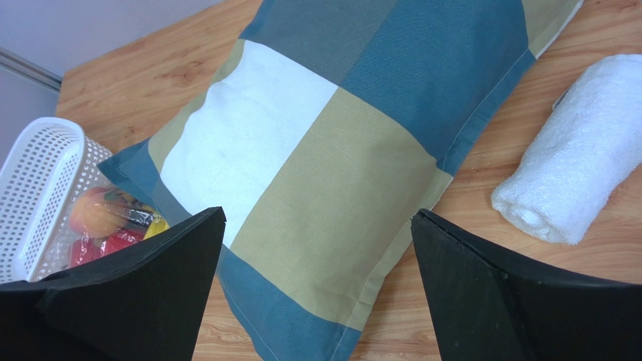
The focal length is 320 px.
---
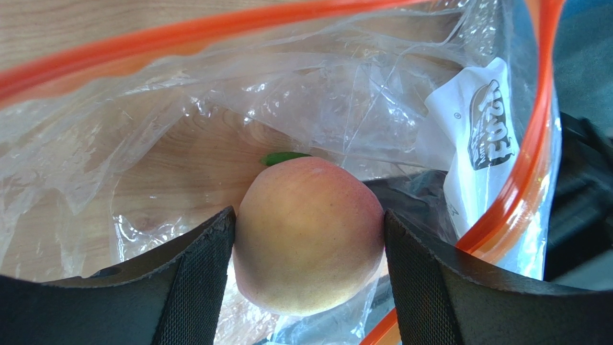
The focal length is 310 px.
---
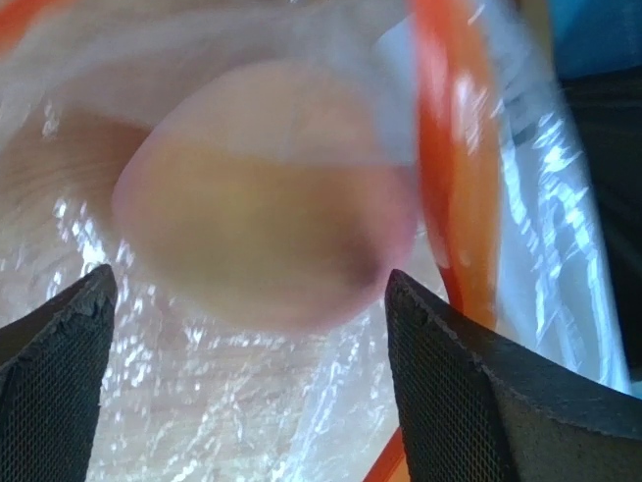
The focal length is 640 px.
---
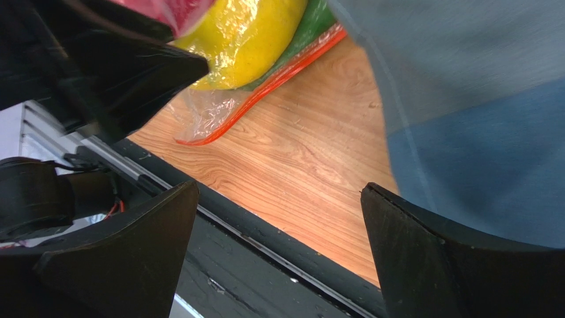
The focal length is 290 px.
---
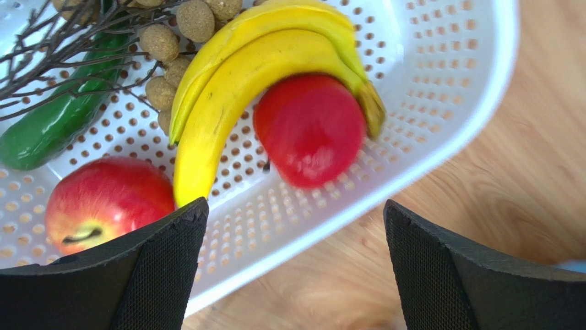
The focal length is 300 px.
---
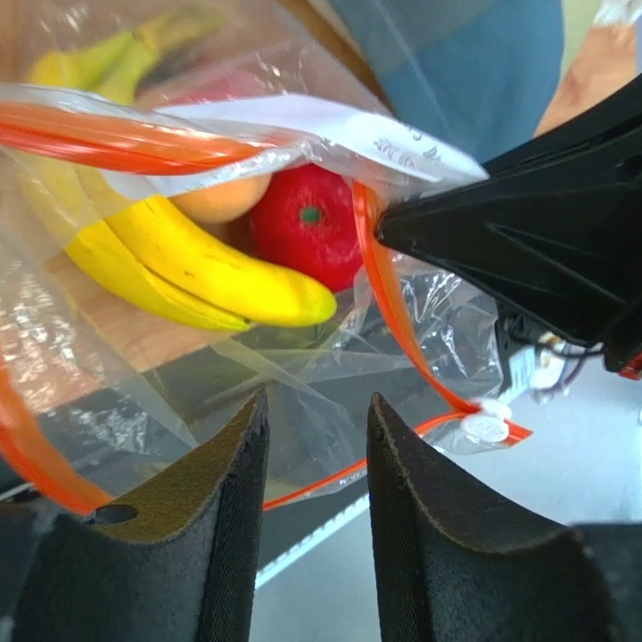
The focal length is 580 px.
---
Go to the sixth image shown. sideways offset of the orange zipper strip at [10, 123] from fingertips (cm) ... left 7
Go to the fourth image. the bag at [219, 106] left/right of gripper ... left
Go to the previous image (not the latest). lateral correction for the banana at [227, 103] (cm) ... left 4
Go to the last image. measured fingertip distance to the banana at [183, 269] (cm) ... 12
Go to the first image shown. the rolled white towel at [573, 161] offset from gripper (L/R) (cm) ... right 22
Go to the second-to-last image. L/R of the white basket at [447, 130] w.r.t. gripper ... right
